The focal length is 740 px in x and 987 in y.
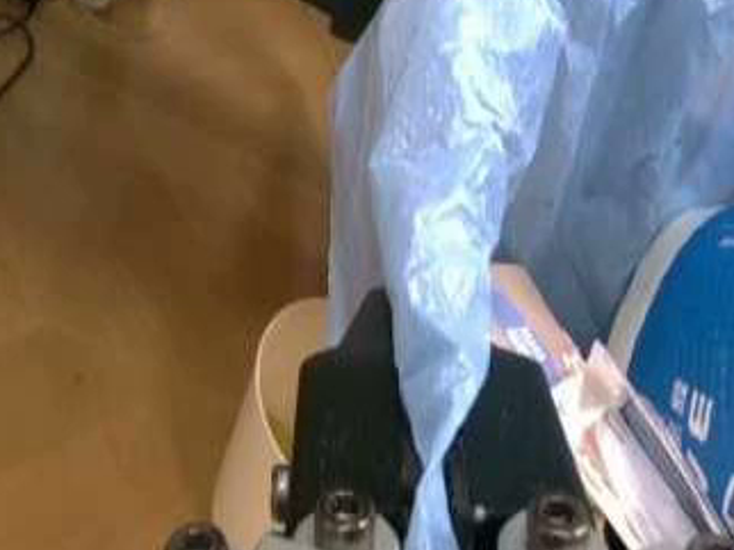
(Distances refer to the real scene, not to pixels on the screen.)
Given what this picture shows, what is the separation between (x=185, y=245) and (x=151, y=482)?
0.321 metres

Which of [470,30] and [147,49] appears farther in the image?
[147,49]

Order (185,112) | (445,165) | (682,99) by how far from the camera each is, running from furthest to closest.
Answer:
(185,112), (682,99), (445,165)

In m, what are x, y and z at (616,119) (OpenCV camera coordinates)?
(0.055, -0.025, 0.166)

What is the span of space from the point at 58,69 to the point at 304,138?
44.5 centimetres

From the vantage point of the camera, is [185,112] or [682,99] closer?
[682,99]

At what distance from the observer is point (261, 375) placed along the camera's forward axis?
2.800ft

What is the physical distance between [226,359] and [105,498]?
0.249 metres

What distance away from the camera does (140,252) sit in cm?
110.6

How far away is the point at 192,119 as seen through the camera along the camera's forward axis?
130.1 cm

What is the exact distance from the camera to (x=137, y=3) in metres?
1.384

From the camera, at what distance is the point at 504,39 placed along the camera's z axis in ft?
0.371

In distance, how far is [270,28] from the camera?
1.545 meters

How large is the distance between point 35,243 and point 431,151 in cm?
104.3

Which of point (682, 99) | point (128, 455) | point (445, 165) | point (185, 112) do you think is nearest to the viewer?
point (445, 165)

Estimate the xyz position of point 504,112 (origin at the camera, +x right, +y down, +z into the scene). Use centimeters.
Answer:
(2.0, -1.8, 11.0)

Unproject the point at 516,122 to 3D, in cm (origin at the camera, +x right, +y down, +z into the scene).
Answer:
(2.3, -1.7, 11.4)

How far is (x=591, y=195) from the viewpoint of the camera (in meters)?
0.179

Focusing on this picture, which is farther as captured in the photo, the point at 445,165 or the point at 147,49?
the point at 147,49

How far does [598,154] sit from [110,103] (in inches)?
46.38

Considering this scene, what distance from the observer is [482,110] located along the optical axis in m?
0.106

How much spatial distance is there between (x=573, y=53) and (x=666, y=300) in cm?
5.2

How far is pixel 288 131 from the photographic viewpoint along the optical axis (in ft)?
4.614
